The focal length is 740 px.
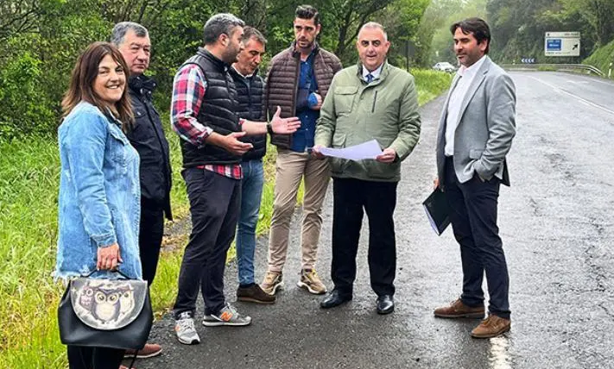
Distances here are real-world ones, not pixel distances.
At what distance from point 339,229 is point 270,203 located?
3547 mm

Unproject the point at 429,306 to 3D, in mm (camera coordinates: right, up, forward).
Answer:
(962, -959, 5769)

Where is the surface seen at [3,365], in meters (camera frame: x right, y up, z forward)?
(-1.79, -1.07, 4.32)

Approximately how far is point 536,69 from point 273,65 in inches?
2773

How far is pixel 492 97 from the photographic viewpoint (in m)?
5.14

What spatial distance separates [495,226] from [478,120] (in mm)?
764

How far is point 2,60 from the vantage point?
1208 centimetres

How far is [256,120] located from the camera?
5.77 m

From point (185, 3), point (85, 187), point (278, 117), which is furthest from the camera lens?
point (185, 3)

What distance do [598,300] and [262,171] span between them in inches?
111

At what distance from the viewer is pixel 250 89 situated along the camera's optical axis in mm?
5586

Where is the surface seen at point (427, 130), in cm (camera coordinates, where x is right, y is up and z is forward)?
(312, 139, 1911)

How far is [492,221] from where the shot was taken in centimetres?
525

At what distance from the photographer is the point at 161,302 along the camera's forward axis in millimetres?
5757

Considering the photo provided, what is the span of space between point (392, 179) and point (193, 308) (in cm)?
175

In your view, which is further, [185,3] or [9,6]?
[185,3]

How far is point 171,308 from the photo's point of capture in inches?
225

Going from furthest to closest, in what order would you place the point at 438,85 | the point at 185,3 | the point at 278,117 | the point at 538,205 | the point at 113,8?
the point at 438,85 → the point at 185,3 → the point at 113,8 → the point at 538,205 → the point at 278,117

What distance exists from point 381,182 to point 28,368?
9.10ft

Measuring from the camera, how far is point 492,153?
16.6ft

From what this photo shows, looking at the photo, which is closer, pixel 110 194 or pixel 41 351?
pixel 110 194

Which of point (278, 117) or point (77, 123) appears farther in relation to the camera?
point (278, 117)

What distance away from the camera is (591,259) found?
6902 mm
